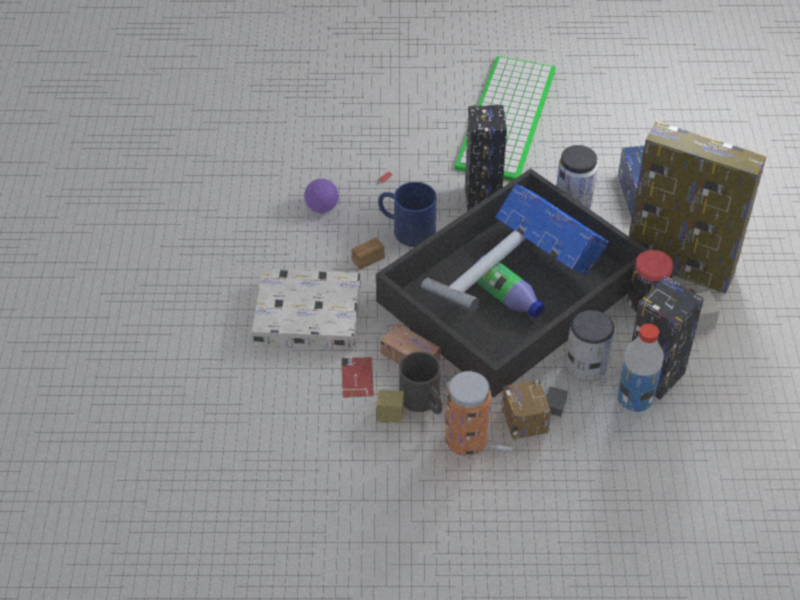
How far from the camera would you say the bottle at 640,373 is (feet)? -> 7.3 feet from the camera.
How far from the camera would you say the spot at 536,71 is (feet)? -> 9.5 feet from the camera.
How far from the camera would you say the block at 556,400 is (feet)? -> 7.6 feet from the camera.
How far from the camera would you say the jar at 648,275 is (feet)? -> 7.8 feet from the camera.
How far from the camera would you say the spot at 364,457 is (feet)? -> 7.4 feet from the camera.
How far from the camera would you say the spot at 321,194 is (feet)? -> 8.5 feet from the camera.
What's the depth of the spot at 524,253 in this frame (feet)? -> 8.4 feet, roughly.
How much is the distance from the bottle at 640,373 to the block at 556,400 (feet)? -> Best guess: 0.5 feet.
